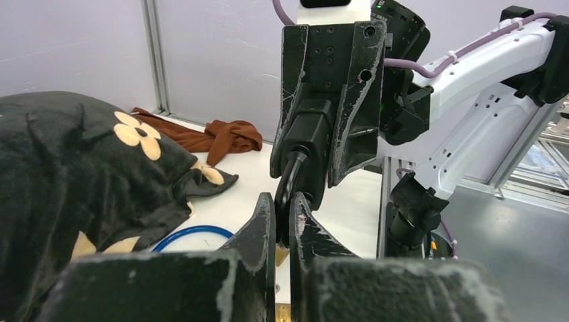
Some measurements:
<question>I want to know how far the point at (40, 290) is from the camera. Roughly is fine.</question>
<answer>About 37 cm.</answer>
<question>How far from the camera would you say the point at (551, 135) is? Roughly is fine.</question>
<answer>It's roughly 105 cm from the lens.</answer>
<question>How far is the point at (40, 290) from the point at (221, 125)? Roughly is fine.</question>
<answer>About 50 cm.</answer>
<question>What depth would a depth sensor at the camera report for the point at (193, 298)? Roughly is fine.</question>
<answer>It's 3 cm away.</answer>
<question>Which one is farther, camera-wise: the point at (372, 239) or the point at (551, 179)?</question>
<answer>The point at (551, 179) is more distant.</answer>
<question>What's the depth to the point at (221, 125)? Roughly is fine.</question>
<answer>The camera is 77 cm from the point at (221, 125).</answer>
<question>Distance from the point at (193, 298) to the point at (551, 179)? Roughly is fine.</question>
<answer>Somewhere around 112 cm.</answer>
